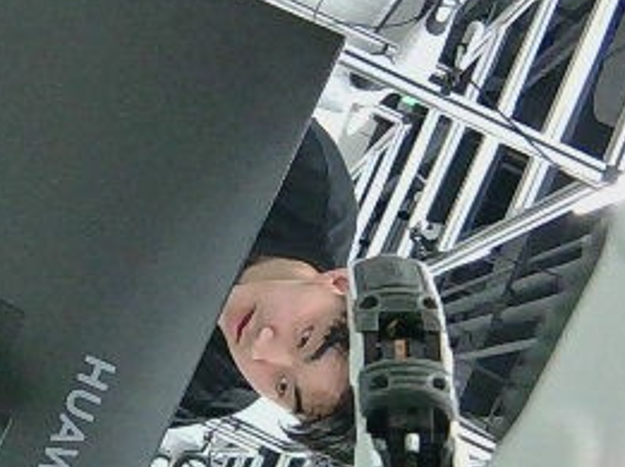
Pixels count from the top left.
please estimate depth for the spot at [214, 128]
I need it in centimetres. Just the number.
60.2

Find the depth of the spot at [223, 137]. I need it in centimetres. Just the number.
60.3

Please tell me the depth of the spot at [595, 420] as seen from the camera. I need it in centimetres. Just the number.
7.3

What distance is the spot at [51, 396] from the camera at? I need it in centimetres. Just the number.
61.5

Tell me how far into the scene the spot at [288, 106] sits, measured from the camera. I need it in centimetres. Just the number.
60.0

